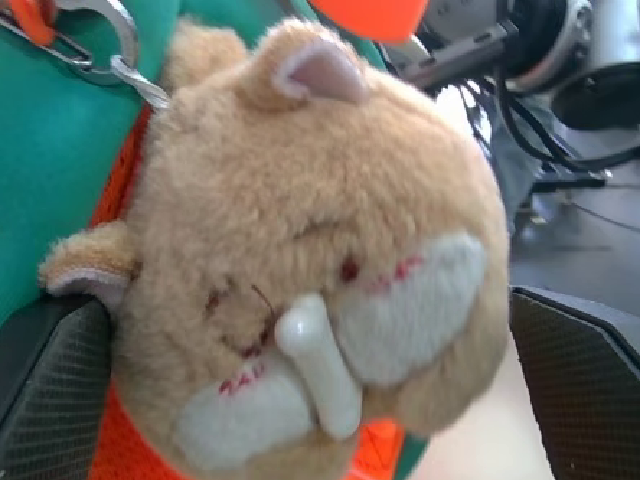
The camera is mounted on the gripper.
The plush toy less wide than 6in?
a. Yes b. No

a

Please tell me the depth of the plush toy as seen from the camera.
a. 1.9in b. 3.4in

b

